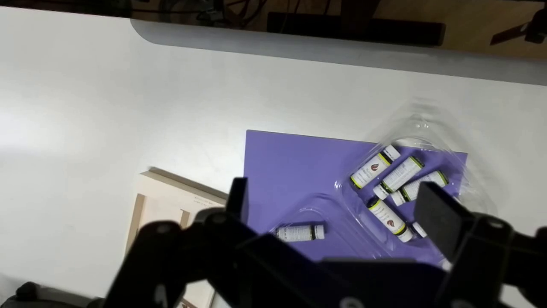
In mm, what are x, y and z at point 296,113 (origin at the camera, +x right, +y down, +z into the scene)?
(34, -65, 483)

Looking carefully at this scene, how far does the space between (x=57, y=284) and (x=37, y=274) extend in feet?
0.160

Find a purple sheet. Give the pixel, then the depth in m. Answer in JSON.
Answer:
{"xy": [282, 158], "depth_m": 0.502}

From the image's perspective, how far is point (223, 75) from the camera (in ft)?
1.610

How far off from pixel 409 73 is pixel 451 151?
12.8 cm

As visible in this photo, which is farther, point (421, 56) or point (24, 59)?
point (24, 59)

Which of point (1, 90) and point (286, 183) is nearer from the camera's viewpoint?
point (286, 183)

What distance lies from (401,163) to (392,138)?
4.0cm

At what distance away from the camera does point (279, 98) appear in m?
0.483

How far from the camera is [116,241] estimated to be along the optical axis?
59.4 cm

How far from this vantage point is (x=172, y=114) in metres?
0.519

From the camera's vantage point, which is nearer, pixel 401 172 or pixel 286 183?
pixel 401 172

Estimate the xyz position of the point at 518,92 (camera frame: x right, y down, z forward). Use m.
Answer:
(0.330, -0.086, 0.425)

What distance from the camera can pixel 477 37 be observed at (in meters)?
1.226

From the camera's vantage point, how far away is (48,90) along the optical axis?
0.548 m

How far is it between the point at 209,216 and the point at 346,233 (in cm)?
43.1

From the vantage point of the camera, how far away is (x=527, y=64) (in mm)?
419

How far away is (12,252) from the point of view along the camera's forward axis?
0.644 m
